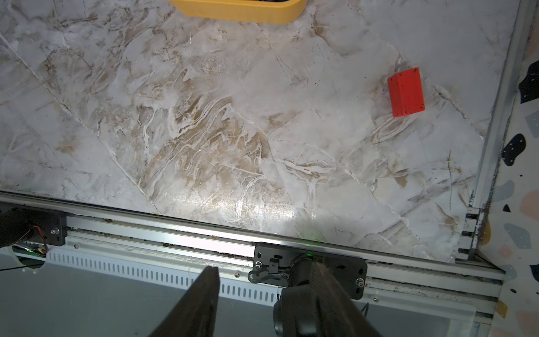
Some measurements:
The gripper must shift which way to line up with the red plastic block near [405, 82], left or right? Right.
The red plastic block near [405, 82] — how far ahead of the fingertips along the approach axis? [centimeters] Roughly 23.0 cm.
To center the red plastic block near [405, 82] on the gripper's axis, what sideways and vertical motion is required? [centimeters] Right 19.6 cm; up 6.9 cm.
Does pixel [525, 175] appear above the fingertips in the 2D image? Yes.
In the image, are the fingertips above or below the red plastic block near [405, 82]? Below.
